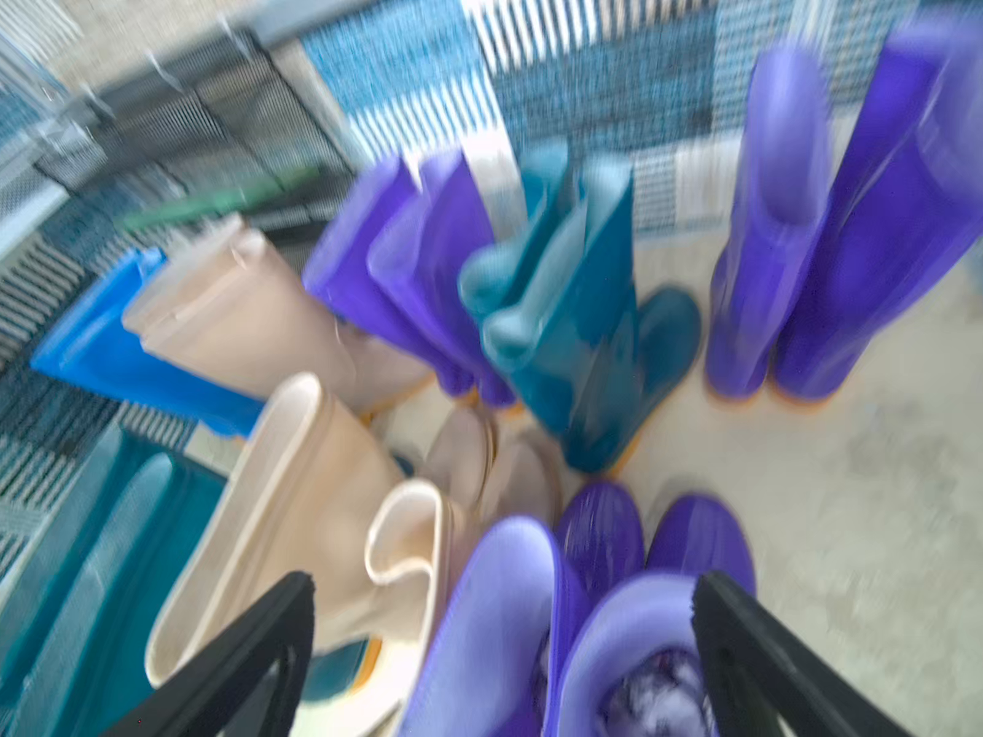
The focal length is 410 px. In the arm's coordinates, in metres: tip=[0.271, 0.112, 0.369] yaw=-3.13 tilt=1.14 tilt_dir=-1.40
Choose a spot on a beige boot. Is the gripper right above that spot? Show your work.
Beige boot: pixel (226, 315)
Spot straight below the gripper: (586, 645)
Offset right in the image ≈ -0.333 m
Offset up in the image ≈ 0.269 m
Image right, in the arm's axes = (cos(yaw), sin(yaw)) = (cos(-3.13), sin(-3.13)) = (-1.000, -0.012)
Image up, in the arm's axes = (-sin(yaw), cos(yaw)) = (0.012, -1.000)
Move = offset right × image right + offset up × image up = -0.333 × (-1.000, -0.012) + 0.269 × (0.012, -1.000) = (0.336, -0.265) m
Target = tip + move = (0.271, 0.112) + (0.336, -0.265) = (0.607, -0.153) m
Distance to move = √(0.336² + (-0.265)²) = 0.428 m
Lined up (within 0.02 m)? 0.428 ≥ 0.02, so no
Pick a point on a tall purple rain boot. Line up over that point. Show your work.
Tall purple rain boot: pixel (783, 175)
Spot straight below the gripper: (586, 645)
Offset right in the image ≈ 0.149 m
Offset up in the image ≈ 0.220 m
Image right, in the arm's axes = (cos(yaw), sin(yaw)) = (cos(-3.13), sin(-3.13)) = (-1.000, -0.012)
Image up, in the arm's axes = (-sin(yaw), cos(yaw)) = (0.012, -1.000)
Move = offset right × image right + offset up × image up = 0.149 × (-1.000, -0.012) + 0.220 × (0.012, -1.000) = (-0.146, -0.222) m
Target = tip + move = (0.271, 0.112) + (-0.146, -0.222) = (0.125, -0.110) m
Distance to move = √((-0.146)² + (-0.222)²) = 0.266 m
Lined up to begin with (within 0.02 m)? 0.266 ≥ 0.02, so no
